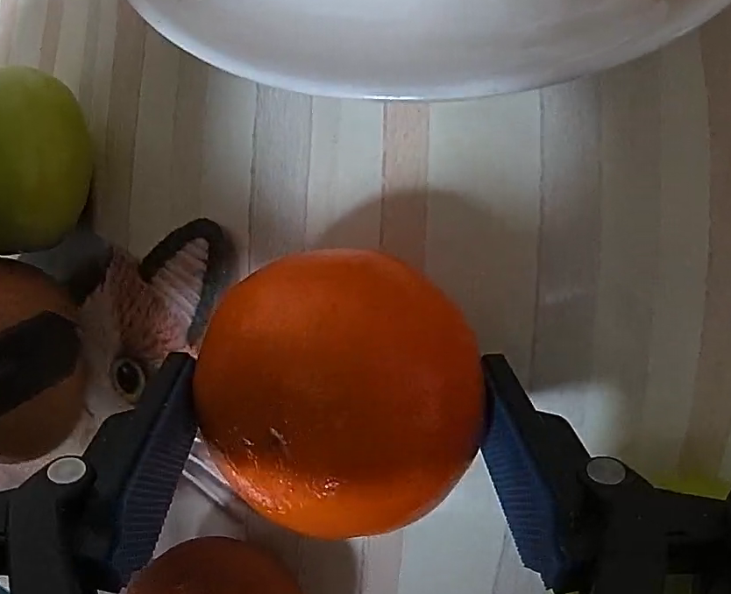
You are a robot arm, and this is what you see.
At which pixel can you see the large orange, and how far away, in cm?
=> (337, 388), 9 centimeters
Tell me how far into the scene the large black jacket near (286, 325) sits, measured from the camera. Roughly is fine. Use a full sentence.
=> I don't see the large black jacket anywhere in the frame.
